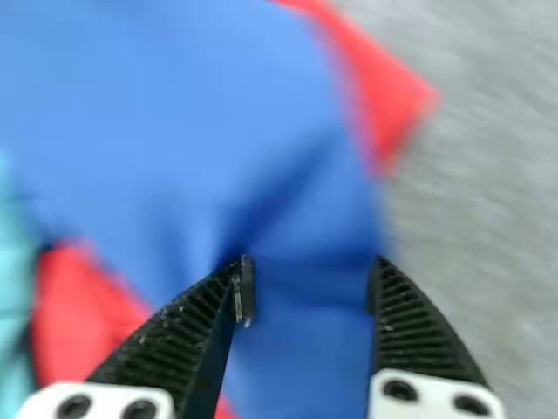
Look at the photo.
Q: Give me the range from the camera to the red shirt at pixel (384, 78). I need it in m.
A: 0.166 meters.
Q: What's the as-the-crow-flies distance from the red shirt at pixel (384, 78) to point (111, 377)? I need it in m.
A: 0.146 meters.
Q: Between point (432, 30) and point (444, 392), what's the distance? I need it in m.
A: 0.156 meters.
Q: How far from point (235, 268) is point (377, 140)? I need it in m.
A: 0.086 meters.
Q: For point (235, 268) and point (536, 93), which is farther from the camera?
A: Point (536, 93).
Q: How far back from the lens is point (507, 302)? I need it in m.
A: 0.188 meters.
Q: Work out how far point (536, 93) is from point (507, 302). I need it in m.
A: 0.097 meters.
